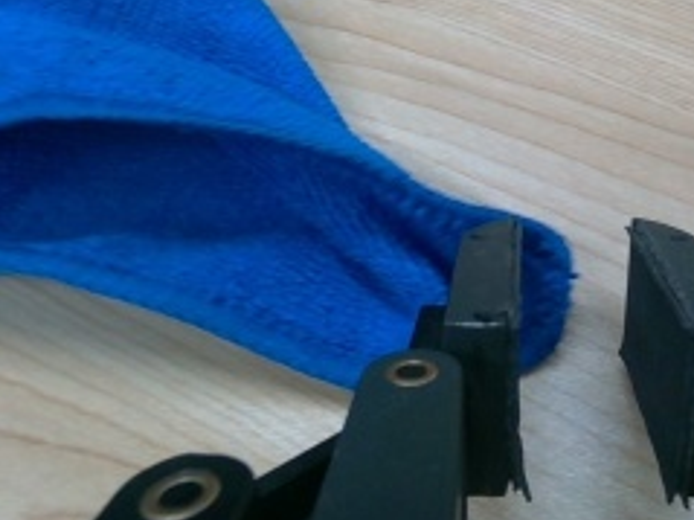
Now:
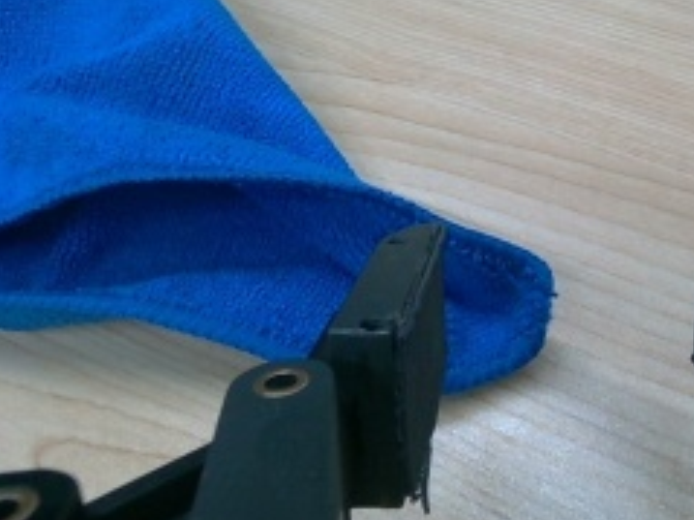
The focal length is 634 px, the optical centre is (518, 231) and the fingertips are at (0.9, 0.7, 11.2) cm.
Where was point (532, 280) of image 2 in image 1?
[549, 257]
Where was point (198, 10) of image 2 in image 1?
out of view
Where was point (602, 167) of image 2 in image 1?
[642, 119]
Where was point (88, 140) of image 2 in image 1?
[1, 62]
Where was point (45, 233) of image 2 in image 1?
out of view
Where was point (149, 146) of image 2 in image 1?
[74, 72]
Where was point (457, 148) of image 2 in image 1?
[466, 87]
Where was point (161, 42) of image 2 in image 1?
out of view
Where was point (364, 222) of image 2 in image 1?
[347, 178]
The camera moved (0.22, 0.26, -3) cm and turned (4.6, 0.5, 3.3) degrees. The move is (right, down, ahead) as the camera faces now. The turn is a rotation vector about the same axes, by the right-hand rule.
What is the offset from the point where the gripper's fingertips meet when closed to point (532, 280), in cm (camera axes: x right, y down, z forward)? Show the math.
Match in image 1: (549, 257)
Lens distortion: small
With the camera's turn undone = (549, 257) rotated by (-4.6, -0.5, -3.3) degrees = (547, 307)
Shift in y = 307 − 280 = 27 px
Pixels from centre = 307 − 231 = 76 px
Depth = (focal length × move down − pixels from centre × move ahead) / shift = (634 × 0.26 − 76 × (-3)) / 27 = (164.84 − (-228)) / 27 = 392.84 / 27 = 14.5 cm
Right of the camera = (x − centre x) × depth / focal length = (532 − 518) × 14.5 / 634 = 0.3 cm
Down from the camera = (y − centre y) × depth / focal length = (280 − 231) × 14.5 / 634 = 1.1 cm
Offset = (right, down, depth) − fingertips = (0.3, 1.1, 14.5) − (0.9, 0.7, 11.2) = (-0.6, 0.4, 3.3) cm
Between the fingers? no
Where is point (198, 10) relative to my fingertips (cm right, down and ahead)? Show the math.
Match in image 1: out of view, so can't triangulate
Depth ≈ 18.7 cm
Right of the camera = (x − centre x) × depth / focal length = (198 − 518) × 18.7 / 634 = -9.4 cm
Down from the camera = (y − centre y) × depth / focal length = (10 − 231) × 18.7 / 634 = -6.5 cm
Offset = (right, down, depth) − fingertips = (-9.4, -6.5, 18.7) − (0.9, 0.7, 11.2) = (-10.3, -7.2, 7.5) cm
Between the fingers? no
